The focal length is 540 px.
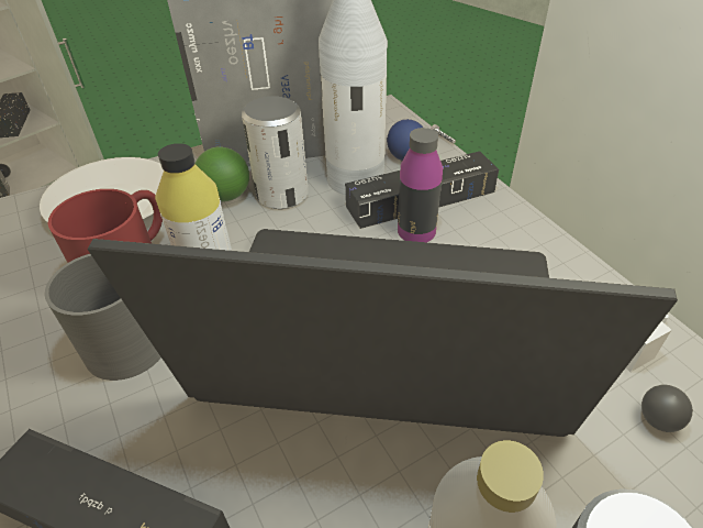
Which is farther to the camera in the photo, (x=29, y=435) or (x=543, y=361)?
(x=29, y=435)

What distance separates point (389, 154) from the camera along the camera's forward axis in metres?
0.777

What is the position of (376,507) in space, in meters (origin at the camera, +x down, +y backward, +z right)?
(0.188, -0.420, 0.019)

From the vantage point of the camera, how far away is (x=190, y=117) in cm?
262.1

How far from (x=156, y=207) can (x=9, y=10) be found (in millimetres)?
1732

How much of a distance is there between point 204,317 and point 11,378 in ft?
0.869

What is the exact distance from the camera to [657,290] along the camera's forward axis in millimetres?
288

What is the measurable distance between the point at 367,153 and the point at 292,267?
15.07 inches

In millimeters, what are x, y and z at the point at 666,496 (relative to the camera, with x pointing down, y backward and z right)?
(185, -415, 251)

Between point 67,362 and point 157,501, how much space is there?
0.200 meters

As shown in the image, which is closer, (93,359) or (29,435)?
(29,435)

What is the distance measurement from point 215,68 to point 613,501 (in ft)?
1.963

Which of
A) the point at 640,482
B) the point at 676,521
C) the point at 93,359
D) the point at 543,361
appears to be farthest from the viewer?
the point at 93,359

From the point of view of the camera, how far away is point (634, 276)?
1.009 m

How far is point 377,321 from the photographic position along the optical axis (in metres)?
0.346

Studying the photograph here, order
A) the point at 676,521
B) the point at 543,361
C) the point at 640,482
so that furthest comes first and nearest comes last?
the point at 640,482
the point at 543,361
the point at 676,521

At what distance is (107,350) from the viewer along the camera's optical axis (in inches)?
19.06

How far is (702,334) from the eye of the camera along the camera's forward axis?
0.917 meters

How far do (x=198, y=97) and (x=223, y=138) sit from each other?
62 millimetres

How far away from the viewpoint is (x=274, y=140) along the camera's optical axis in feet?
2.027

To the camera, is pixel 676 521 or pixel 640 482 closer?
pixel 676 521

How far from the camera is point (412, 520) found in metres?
0.412

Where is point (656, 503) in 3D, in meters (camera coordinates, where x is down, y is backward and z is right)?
(0.140, -0.306, 0.178)
